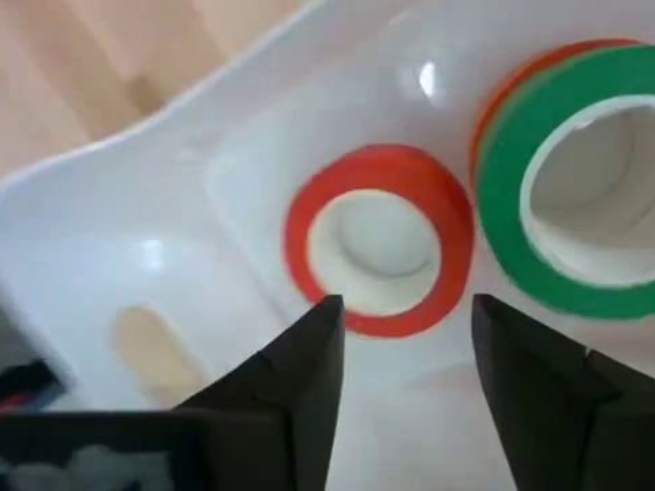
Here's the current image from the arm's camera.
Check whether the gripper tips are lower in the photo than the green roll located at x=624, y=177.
Yes.

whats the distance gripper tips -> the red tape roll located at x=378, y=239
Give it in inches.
The gap is 2.3 inches.

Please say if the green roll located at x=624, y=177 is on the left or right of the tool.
Right for the green roll located at x=624, y=177.

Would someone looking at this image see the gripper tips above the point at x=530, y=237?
No.

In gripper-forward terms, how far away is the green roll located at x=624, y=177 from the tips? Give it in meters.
It's 0.041 meters.

